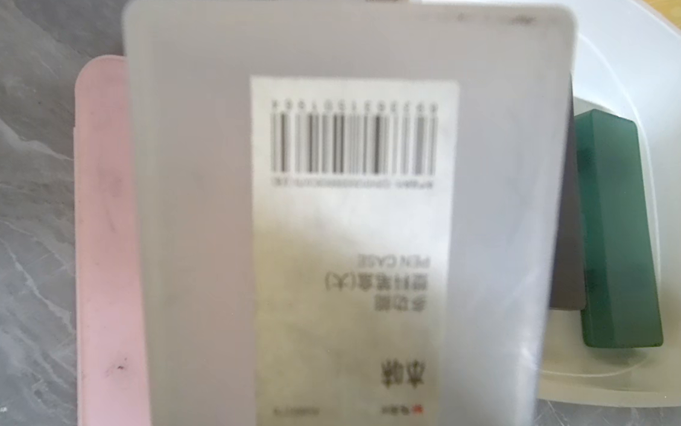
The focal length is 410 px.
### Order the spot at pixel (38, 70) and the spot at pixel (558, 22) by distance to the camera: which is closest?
the spot at pixel (558, 22)

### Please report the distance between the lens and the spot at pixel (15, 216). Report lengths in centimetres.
approximately 19.3 cm

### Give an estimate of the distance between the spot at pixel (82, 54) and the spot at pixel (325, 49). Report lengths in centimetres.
approximately 21.7 cm

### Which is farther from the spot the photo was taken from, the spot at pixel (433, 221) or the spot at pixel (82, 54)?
the spot at pixel (82, 54)

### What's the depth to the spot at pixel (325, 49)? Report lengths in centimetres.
approximately 6.2 cm

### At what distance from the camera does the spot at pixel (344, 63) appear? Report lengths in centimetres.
approximately 6.2 cm

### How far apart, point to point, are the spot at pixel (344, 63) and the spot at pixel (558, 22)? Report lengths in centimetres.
approximately 3.3 cm

